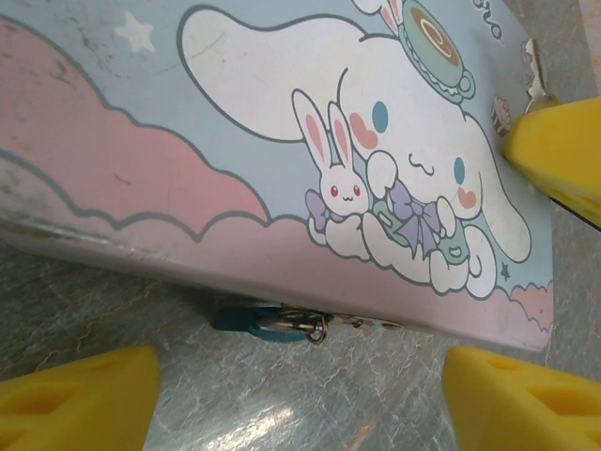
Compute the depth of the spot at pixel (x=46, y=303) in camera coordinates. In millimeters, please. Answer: Around 105 mm.
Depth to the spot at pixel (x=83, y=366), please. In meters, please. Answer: Roughly 0.078 m.
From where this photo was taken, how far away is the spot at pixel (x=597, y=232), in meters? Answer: Somewhere near 0.416 m.
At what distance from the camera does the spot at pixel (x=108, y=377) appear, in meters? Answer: Roughly 0.073 m.
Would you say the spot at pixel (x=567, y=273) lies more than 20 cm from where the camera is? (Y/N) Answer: Y
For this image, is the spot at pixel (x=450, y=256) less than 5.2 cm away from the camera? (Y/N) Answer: N
